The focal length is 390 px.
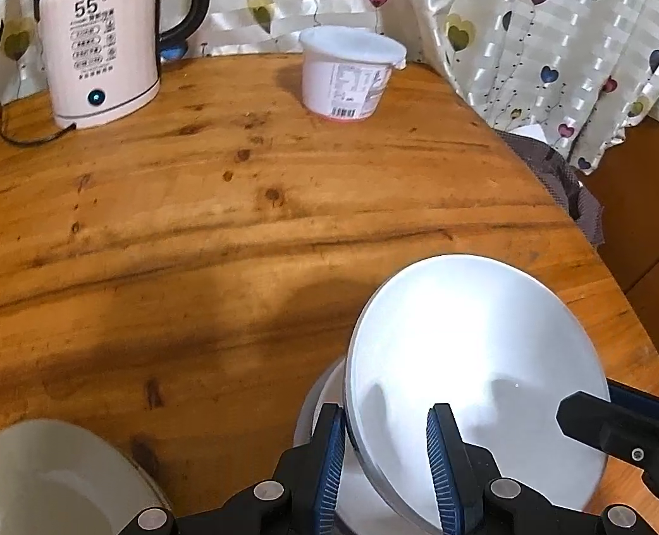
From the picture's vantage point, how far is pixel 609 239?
87.6 cm

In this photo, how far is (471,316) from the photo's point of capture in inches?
6.04

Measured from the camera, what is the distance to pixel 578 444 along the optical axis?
121mm

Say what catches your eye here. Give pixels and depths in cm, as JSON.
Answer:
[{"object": "counter", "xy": [195, 247], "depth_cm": 27.8}]

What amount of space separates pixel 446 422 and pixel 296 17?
0.647 metres

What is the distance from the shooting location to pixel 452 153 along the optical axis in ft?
1.374

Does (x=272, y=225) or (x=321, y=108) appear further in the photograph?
(x=321, y=108)

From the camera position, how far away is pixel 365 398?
0.402ft

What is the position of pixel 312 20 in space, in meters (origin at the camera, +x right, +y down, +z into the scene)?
(-0.042, -0.417, 0.558)

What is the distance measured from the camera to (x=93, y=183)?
0.310m

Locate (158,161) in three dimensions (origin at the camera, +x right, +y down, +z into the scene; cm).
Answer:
(-16.5, -10.4, 33.8)

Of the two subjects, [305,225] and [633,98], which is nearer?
[305,225]

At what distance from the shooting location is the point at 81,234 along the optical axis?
0.272 meters

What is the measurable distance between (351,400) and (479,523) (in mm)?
55

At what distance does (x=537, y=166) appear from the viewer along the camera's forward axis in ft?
2.398

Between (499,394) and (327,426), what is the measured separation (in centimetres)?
8.9

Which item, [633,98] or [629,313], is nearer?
[629,313]

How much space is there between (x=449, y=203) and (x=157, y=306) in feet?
0.887
